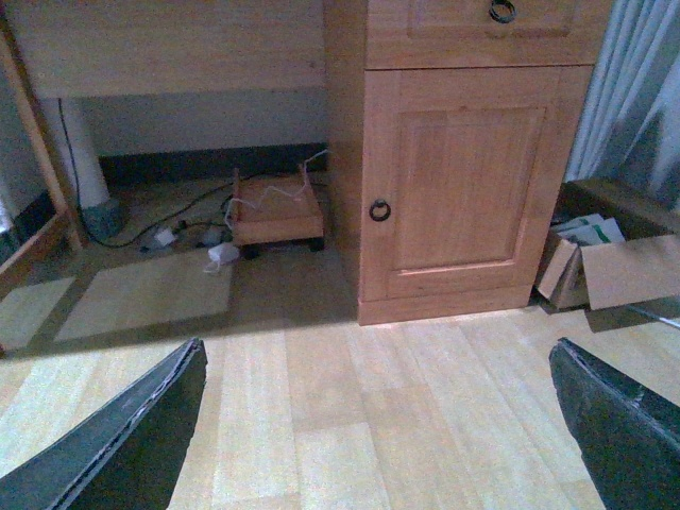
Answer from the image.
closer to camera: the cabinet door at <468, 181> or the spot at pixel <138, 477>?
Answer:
the spot at pixel <138, 477>
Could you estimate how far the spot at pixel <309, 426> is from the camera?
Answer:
72.2 cm
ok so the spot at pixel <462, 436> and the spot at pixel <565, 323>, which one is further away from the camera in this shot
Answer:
the spot at pixel <565, 323>
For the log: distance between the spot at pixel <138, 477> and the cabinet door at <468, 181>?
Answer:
83.2 cm
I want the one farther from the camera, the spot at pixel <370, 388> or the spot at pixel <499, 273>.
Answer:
the spot at pixel <499, 273>
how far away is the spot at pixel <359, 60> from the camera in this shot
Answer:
71.8 cm
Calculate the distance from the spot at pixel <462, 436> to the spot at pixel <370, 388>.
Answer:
18.3 cm
